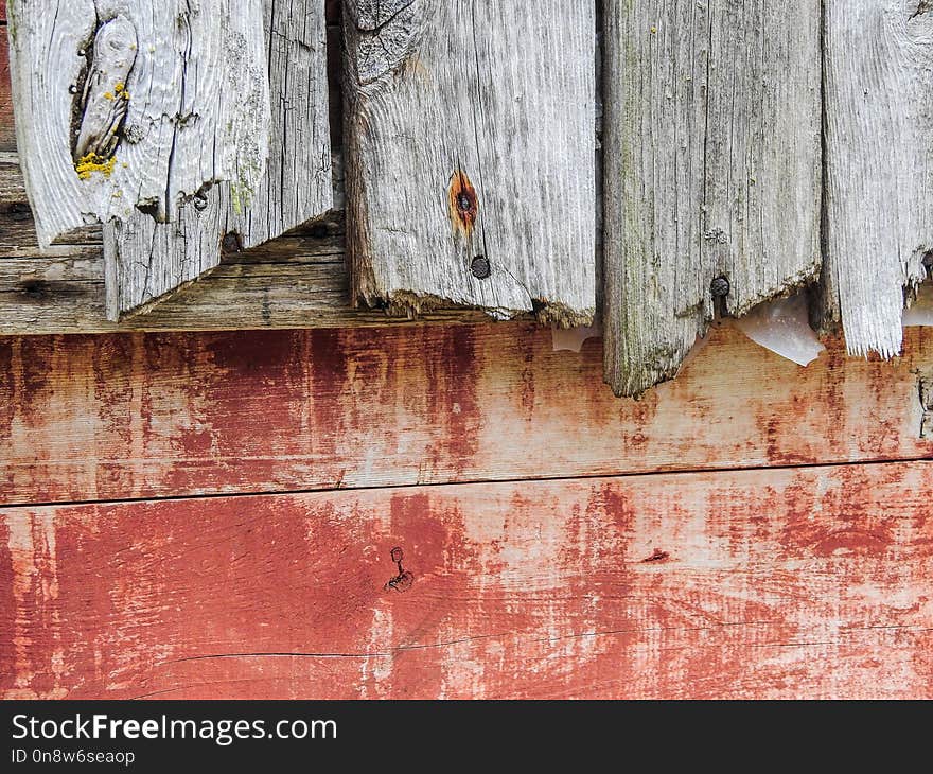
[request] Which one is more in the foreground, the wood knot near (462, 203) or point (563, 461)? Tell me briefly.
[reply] The wood knot near (462, 203), I think.
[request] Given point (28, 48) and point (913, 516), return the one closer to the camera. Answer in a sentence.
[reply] It's point (28, 48).
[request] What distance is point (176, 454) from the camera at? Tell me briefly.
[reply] Close to 32.7 in.
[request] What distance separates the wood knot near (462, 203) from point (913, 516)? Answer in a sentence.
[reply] My estimate is 16.1 in.
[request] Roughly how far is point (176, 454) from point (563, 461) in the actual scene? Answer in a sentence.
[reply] It comes to 9.8 in.
